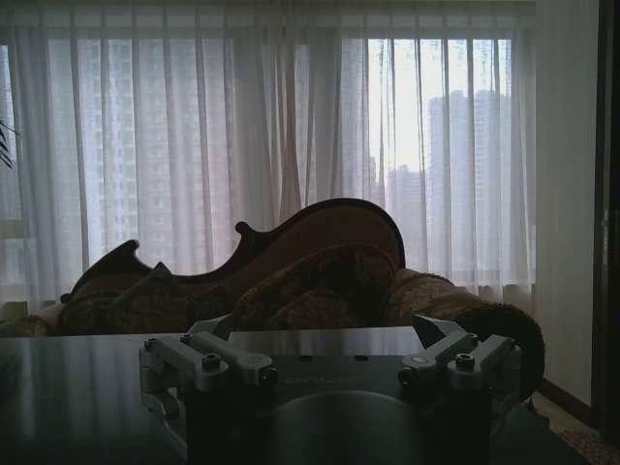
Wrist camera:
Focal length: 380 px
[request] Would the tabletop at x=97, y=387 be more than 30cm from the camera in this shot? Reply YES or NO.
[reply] YES.
